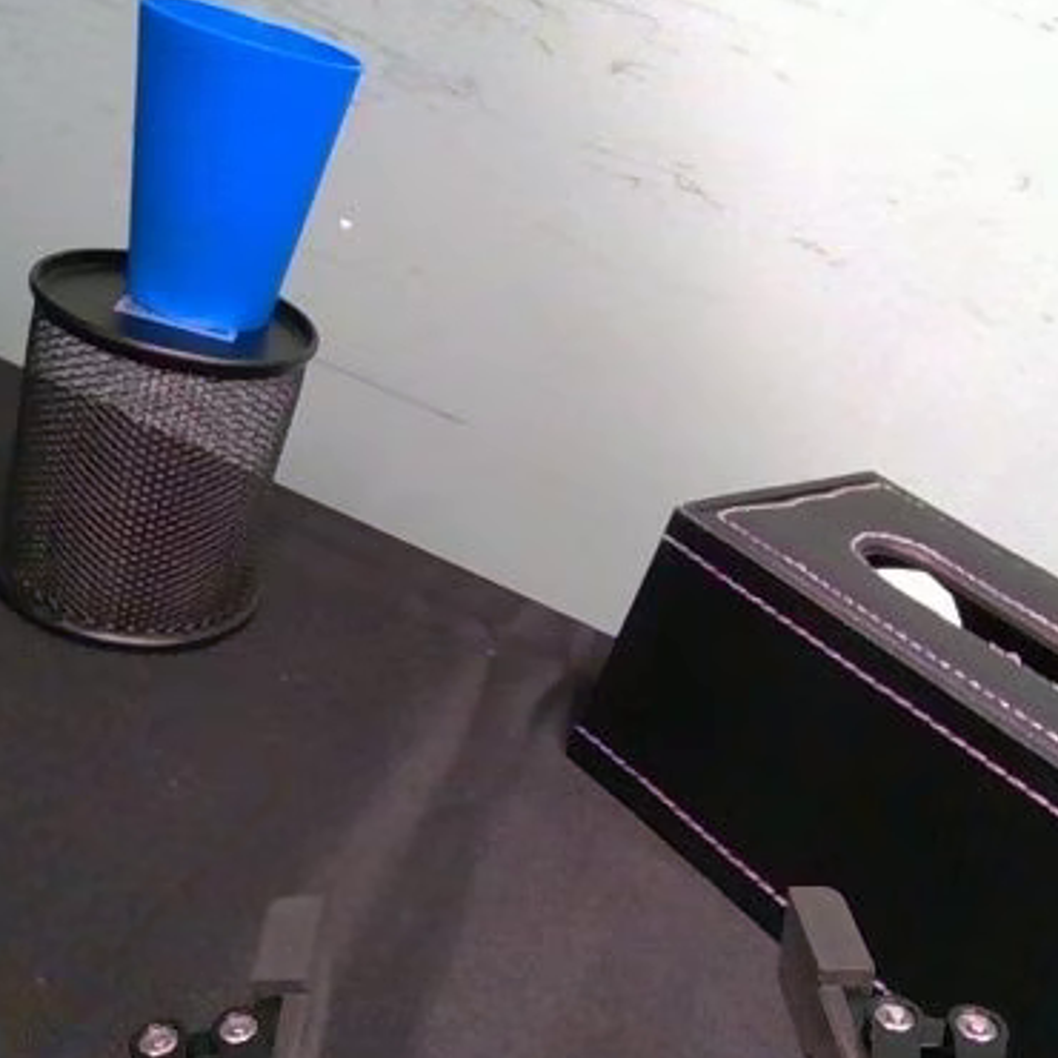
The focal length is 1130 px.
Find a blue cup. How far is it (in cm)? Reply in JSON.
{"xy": [241, 95], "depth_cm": 29.2}
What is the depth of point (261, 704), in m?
0.340
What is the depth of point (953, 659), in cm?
29.4
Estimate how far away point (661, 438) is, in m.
0.671
